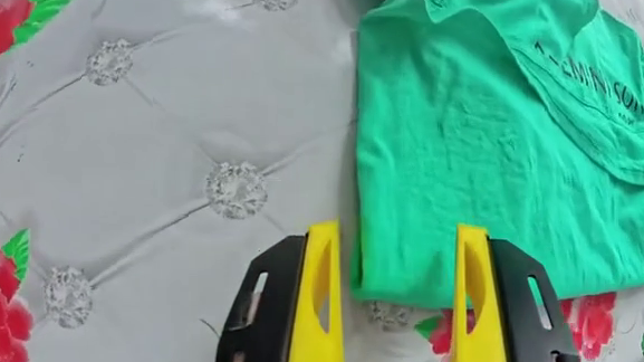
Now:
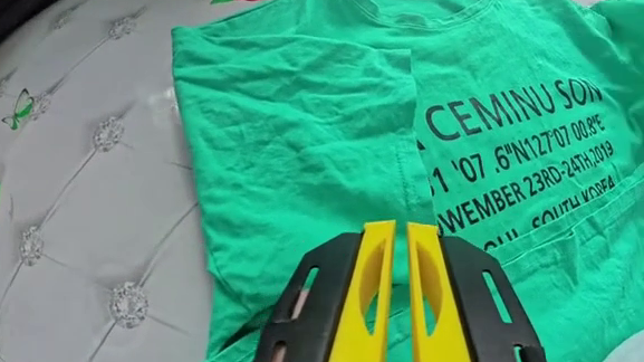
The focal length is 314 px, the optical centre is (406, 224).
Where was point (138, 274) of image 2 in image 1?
[266, 160]
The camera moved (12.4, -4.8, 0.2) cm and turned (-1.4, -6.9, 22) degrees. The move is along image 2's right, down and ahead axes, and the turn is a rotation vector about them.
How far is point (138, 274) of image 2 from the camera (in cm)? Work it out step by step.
Match in image 1: (266, 160)
Lens distortion: too large to triangulate
Depth by eye ≈ 17.6 cm
